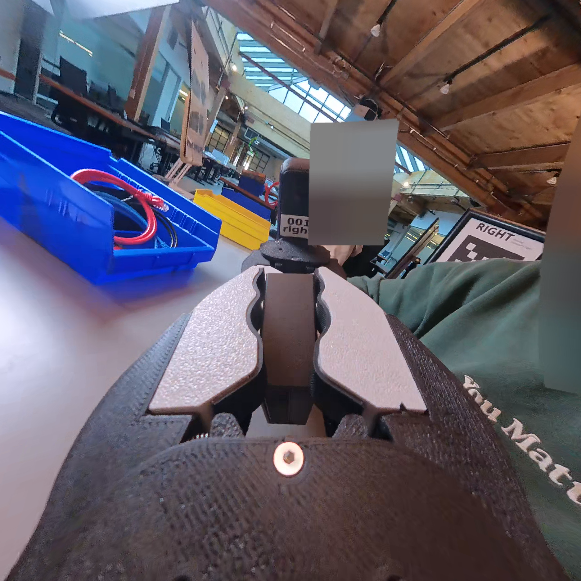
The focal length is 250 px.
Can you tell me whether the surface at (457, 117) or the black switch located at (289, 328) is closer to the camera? The black switch located at (289, 328)
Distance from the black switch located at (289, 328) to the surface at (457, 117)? About 5.26 m
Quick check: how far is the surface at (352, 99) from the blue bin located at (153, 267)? About 5.29 m
